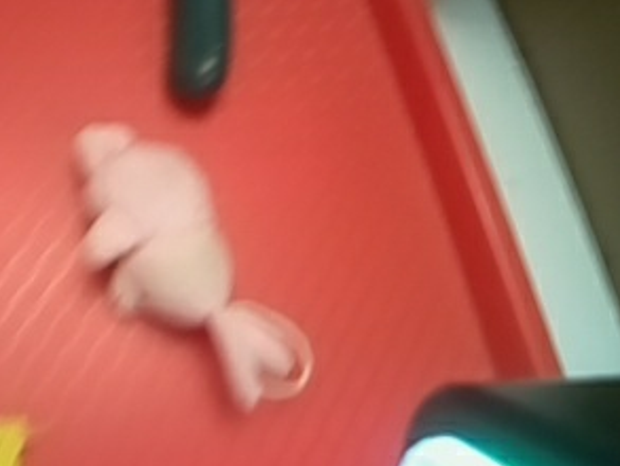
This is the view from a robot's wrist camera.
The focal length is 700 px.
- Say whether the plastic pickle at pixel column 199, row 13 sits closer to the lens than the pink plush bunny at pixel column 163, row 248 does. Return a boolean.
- False
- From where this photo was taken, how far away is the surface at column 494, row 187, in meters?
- 0.287m
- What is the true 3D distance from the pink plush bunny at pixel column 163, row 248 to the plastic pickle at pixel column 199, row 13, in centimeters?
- 9.7cm
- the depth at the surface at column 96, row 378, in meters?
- 0.232m
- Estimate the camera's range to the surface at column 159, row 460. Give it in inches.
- 9.1in
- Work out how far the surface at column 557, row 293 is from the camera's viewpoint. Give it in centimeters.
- 30.8cm
